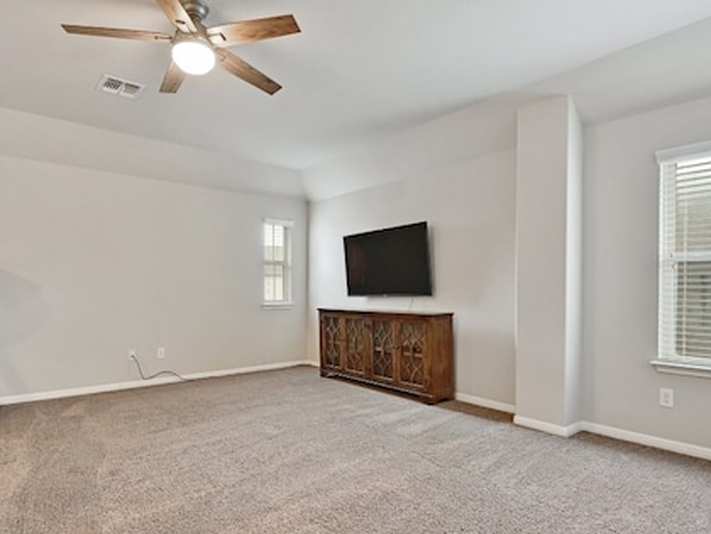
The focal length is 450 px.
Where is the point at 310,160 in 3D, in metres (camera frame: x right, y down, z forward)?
(-0.56, -1.30, 5.60)

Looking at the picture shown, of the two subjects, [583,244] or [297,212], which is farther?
[297,212]

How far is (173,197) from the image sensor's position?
5.34m

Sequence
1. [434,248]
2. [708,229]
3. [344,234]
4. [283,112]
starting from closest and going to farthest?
1. [708,229]
2. [283,112]
3. [434,248]
4. [344,234]

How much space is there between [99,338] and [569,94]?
500cm

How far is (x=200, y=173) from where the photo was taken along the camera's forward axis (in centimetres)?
535

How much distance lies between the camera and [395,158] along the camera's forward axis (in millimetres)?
5005

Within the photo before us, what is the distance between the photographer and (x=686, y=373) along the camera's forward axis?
10.2ft

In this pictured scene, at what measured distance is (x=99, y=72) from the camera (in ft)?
10.9

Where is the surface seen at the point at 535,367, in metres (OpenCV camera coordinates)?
(1.45, 0.81, 3.62)

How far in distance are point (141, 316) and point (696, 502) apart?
508 centimetres

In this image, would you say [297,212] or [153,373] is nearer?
[153,373]

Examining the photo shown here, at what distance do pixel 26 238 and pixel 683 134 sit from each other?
18.7ft

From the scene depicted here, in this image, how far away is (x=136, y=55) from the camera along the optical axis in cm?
311

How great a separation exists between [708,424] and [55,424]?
4.87 m

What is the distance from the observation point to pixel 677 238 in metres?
3.25

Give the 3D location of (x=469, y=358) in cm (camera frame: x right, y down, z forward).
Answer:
(114, 93, 448)

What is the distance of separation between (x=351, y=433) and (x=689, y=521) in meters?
2.07

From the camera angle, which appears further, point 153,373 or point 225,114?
point 153,373

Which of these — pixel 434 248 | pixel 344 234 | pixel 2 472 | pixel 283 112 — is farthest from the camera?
pixel 344 234

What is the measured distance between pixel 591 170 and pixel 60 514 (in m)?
4.17

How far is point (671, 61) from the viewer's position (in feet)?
9.84

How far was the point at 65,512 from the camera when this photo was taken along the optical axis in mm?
2130
